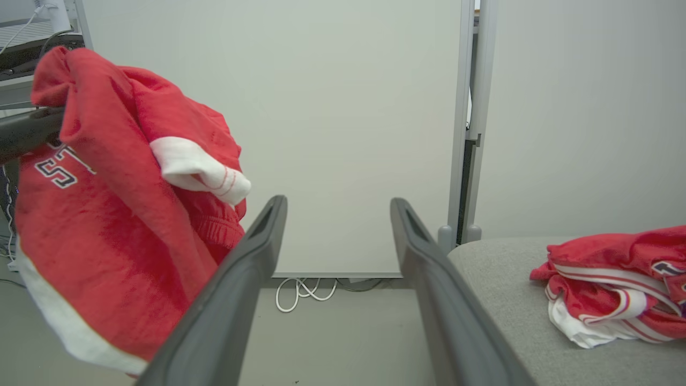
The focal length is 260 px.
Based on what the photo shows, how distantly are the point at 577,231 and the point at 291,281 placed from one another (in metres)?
0.910

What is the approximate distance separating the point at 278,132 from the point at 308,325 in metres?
0.555

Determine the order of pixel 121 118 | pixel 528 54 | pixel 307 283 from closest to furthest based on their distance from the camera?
pixel 121 118, pixel 528 54, pixel 307 283

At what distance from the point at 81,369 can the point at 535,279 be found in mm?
1053

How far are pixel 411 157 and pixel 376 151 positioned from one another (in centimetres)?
9.5

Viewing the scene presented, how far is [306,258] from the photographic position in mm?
847

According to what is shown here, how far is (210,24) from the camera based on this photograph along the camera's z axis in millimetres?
634

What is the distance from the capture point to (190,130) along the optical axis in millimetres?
130

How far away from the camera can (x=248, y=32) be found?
0.632 meters

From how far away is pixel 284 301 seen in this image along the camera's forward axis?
0.854 m

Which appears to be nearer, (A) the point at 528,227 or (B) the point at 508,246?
(B) the point at 508,246

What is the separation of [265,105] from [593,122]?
32.75 inches

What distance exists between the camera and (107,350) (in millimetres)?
127

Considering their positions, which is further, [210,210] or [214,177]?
[210,210]

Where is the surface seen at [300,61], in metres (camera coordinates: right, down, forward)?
(-0.098, -0.323, 0.645)

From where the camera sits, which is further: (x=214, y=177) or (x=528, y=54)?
(x=528, y=54)

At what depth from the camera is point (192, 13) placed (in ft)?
2.062

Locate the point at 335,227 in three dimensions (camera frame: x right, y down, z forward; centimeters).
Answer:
(-1.3, 10.6, 79.7)

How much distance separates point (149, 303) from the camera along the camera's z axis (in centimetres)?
13.8

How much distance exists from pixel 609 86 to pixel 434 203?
0.497 meters

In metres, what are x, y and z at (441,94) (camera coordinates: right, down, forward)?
(0.249, -0.240, 0.641)

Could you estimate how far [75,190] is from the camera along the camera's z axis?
12.7 centimetres

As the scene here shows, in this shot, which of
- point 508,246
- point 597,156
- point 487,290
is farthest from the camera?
point 597,156
